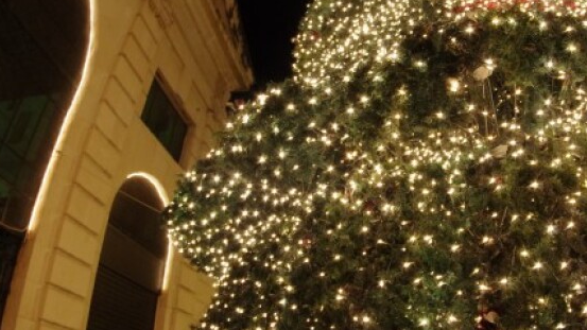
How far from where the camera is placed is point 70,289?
940cm

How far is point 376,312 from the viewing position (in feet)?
15.4

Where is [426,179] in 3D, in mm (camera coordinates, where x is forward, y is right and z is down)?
(5295, 1244, 136)

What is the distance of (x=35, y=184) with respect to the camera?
921 centimetres

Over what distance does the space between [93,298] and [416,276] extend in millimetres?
7293

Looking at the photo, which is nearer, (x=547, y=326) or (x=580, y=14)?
(x=547, y=326)

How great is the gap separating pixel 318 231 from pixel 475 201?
155cm

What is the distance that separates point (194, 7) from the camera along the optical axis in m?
13.6

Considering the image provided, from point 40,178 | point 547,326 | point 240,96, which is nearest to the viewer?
point 547,326

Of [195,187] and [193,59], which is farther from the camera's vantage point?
[193,59]

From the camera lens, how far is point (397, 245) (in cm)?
503

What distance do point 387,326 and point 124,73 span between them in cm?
779

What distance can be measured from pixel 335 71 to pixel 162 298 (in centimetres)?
810

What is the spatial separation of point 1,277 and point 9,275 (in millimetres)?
99

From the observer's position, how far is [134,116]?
1123cm

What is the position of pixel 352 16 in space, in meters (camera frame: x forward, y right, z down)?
(8.67, 0.92, -2.25)

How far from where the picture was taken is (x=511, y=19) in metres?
5.11

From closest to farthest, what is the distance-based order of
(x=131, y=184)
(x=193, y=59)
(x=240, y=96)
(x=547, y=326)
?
1. (x=547, y=326)
2. (x=131, y=184)
3. (x=193, y=59)
4. (x=240, y=96)

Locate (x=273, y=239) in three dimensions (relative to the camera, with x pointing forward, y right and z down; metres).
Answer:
(6.93, -0.20, 0.86)

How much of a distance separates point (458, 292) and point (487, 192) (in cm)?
96

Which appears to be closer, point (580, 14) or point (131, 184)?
point (580, 14)

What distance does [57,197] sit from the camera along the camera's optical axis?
9358 millimetres

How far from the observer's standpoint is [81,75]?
33.2 feet
